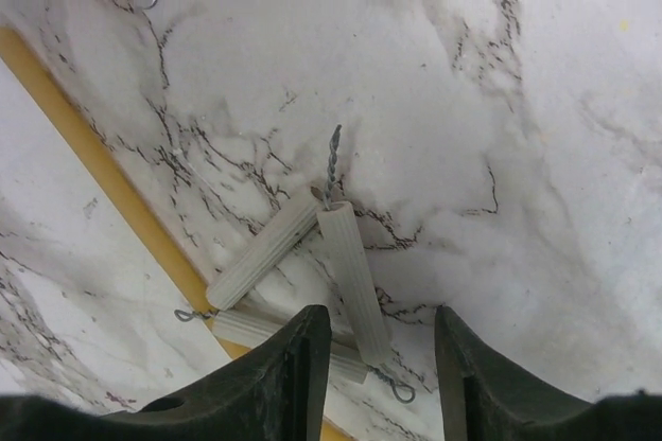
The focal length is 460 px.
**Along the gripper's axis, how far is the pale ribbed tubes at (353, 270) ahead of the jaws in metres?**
Around 0.007 m forward.

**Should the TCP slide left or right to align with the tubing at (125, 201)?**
Left for the tubing at (125, 201).

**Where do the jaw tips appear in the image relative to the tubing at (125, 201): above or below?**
In the image, the jaw tips are below the tubing at (125, 201).

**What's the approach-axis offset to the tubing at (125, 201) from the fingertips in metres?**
0.032 m more.

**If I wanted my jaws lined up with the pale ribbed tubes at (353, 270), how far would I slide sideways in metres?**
Best guess: 0.008 m to the left.

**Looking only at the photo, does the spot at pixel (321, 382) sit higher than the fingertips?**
No.

